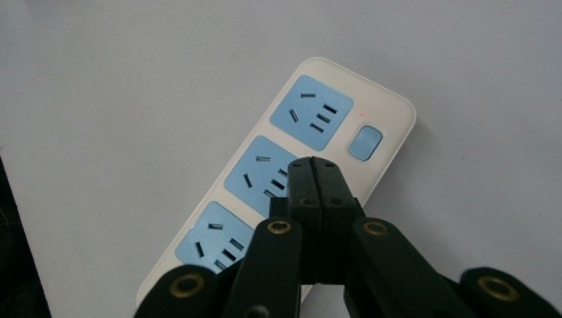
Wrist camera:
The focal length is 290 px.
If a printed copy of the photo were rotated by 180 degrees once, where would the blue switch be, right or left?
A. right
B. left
B
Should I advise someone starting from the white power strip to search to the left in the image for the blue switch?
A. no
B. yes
A
